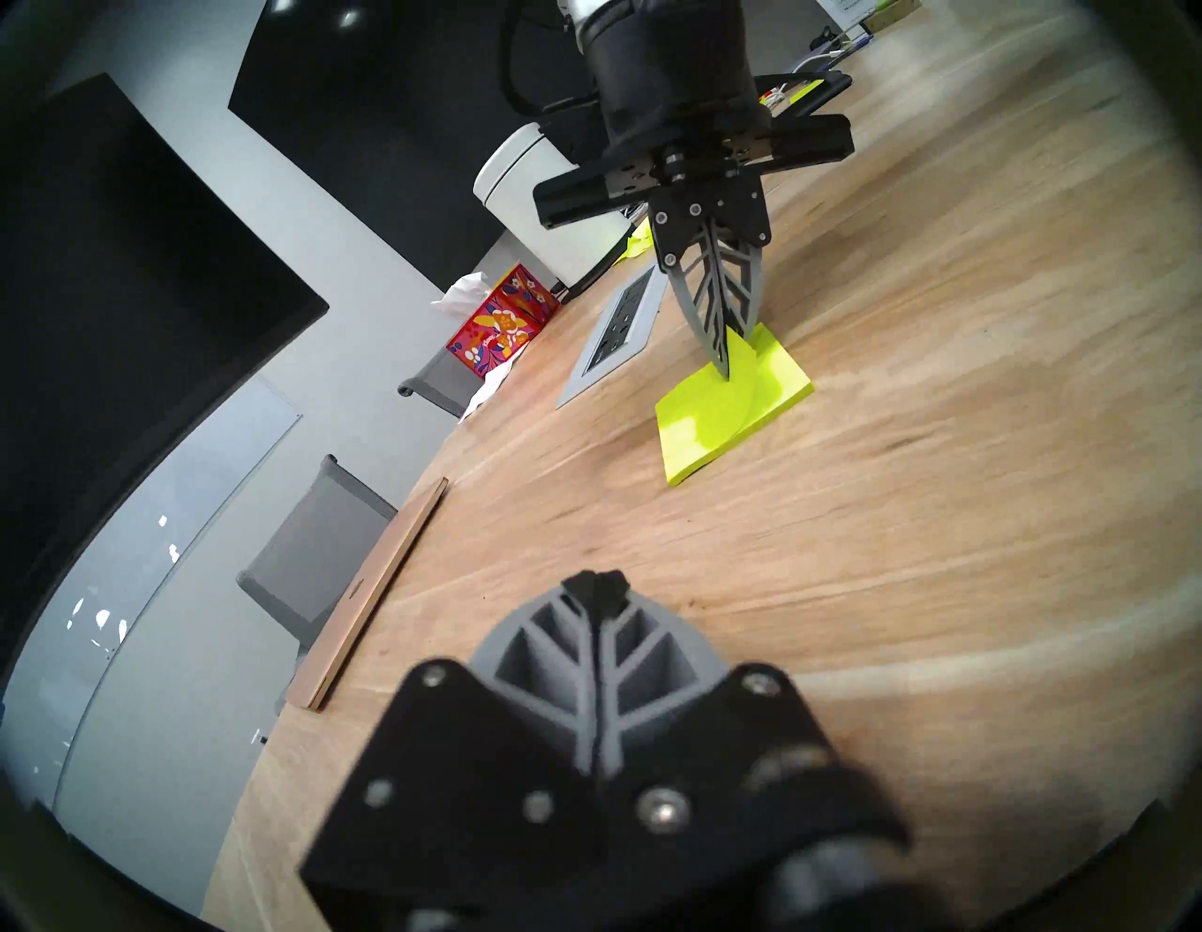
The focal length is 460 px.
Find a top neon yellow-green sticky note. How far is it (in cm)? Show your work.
Location: (707, 412)
Endpoints: (660, 438), (784, 349)
Size in pixels = sqrt((784 - 660)^2 + (438 - 349)^2) = 153 px
Physical size ≈ 7.4 cm
Distance from the camera = focal length * physical size / size in pixels = 460 * 7.4 / 153 = 22.2 cm
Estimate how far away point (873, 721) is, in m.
0.09
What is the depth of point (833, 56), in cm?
60.5
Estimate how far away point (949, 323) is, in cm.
14.8
